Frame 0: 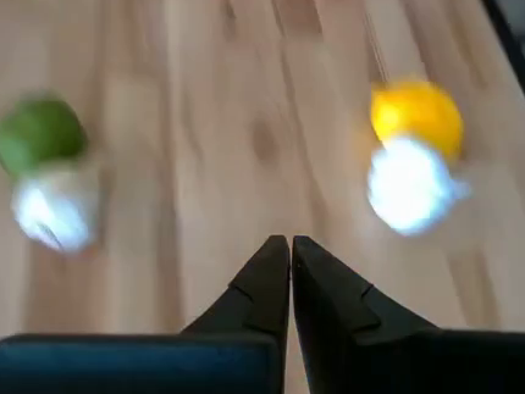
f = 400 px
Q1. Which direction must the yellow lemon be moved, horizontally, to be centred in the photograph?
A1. Left.

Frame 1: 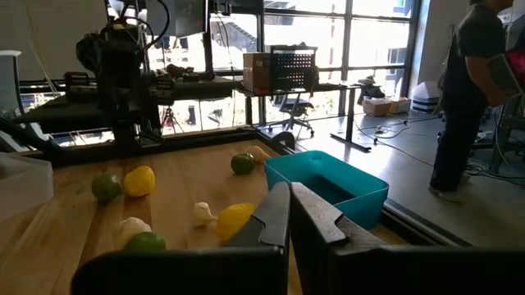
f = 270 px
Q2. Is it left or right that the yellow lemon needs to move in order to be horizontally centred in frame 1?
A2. Right.

